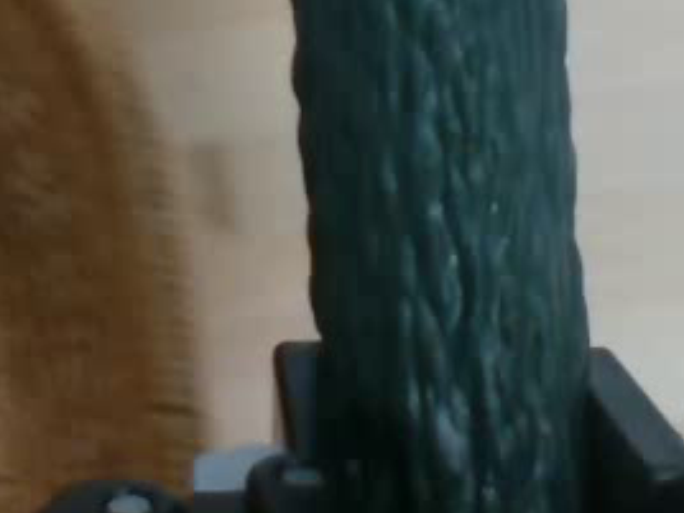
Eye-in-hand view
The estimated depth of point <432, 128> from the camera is 14.7 centimetres.
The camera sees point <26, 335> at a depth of 31.9 centimetres.
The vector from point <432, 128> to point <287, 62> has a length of 19.7 centimetres.
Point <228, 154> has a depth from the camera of 33.5 centimetres.
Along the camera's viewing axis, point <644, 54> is 34.1 centimetres out.
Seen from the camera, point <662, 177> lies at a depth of 33.4 centimetres.
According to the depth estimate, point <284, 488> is 13.4 centimetres from the camera.
